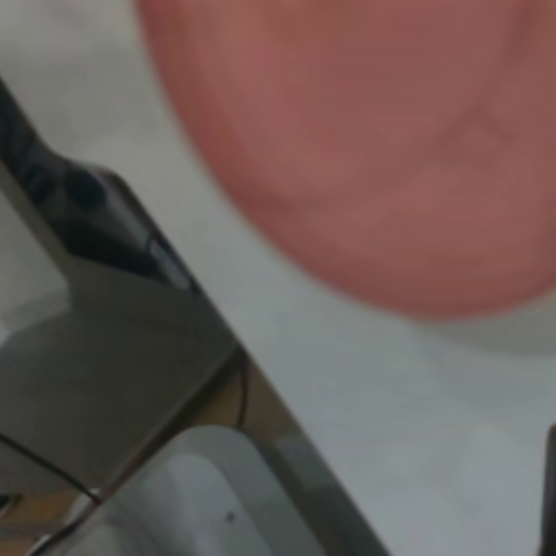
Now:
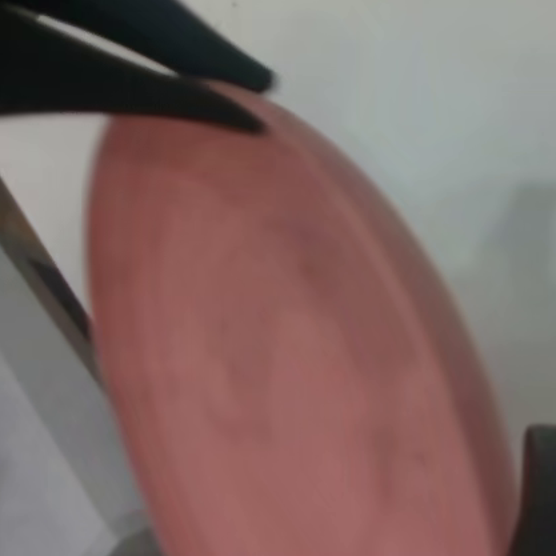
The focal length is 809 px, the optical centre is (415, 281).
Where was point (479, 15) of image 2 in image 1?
out of view
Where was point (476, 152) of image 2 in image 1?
out of view
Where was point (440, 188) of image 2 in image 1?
out of view
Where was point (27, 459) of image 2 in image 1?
out of view
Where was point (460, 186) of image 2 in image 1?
out of view
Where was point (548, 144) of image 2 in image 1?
out of view
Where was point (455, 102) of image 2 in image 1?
out of view
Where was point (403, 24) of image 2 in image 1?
out of view
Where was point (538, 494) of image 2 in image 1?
on the gripper
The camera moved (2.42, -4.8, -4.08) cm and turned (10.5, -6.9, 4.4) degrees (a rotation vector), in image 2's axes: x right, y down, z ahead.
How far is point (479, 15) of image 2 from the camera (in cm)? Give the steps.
Same point in image 1: out of view, so can't triangulate
Depth ≈ 46.9 cm
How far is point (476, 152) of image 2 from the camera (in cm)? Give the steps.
Same point in image 1: out of view, so can't triangulate
Depth ≈ 44.2 cm
